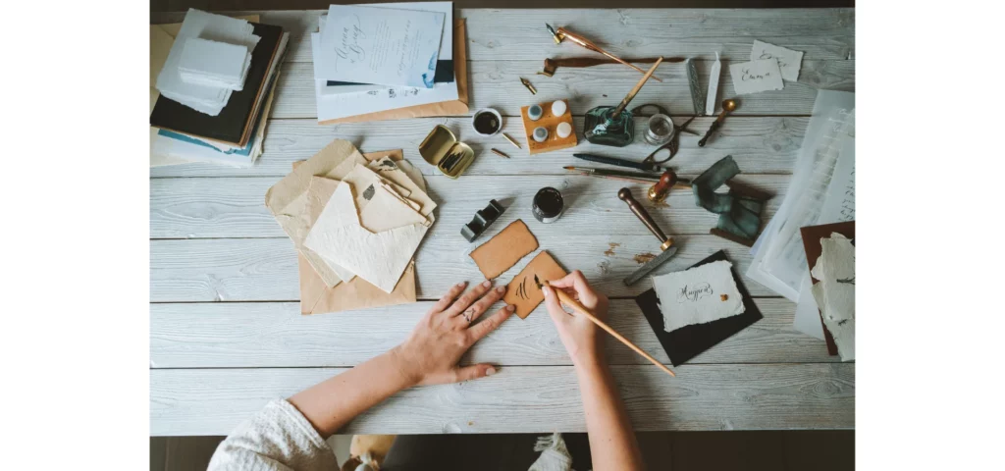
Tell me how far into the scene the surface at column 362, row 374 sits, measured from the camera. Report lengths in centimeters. It's 71.8 centimeters away.
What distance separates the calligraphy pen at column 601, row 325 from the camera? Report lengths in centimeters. About 68.7 centimeters.
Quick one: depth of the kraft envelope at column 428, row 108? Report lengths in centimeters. Somewhere near 77.5 centimeters.
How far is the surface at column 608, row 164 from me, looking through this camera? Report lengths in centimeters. The depth is 76.6 centimeters.
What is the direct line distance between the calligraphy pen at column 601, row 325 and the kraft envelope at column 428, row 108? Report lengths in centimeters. It comes to 36.0 centimeters.
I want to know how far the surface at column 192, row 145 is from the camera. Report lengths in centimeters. I'd estimate 77.1 centimeters.
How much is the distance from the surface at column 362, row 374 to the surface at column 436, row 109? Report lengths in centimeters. About 35.4 centimeters.
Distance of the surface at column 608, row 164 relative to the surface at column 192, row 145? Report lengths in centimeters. Looks like 54.8 centimeters.
